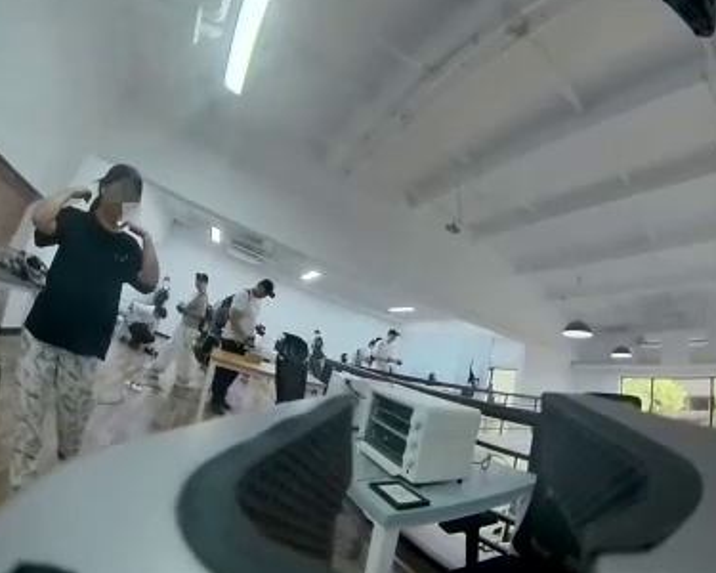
Depth to point column 568, row 209, please. [meters] Tell me briefly.
Estimated at 3.13 m.

distance camera point column 686, row 277
[meters] Tell me briefly.
About 2.93 m from the camera.

Tell which is farther away: point column 235, row 350 or point column 484, row 79. Answer in a sentence.
I'd go with point column 235, row 350.

Quick one: depth of point column 652, row 41 in meters? Tell me briefly.
0.95 m or so.

Does point column 480, row 67 sit beyond the 1 m mark from the camera? (Y/N)
Y

Taking depth into account, what's the distance between point column 686, row 277 and point column 235, row 350 in meters? Tell me briefly.
approx 7.03 m

Let me know the depth of point column 447, row 35. [meters] Answer in a sentence.
That's 1.66 m.

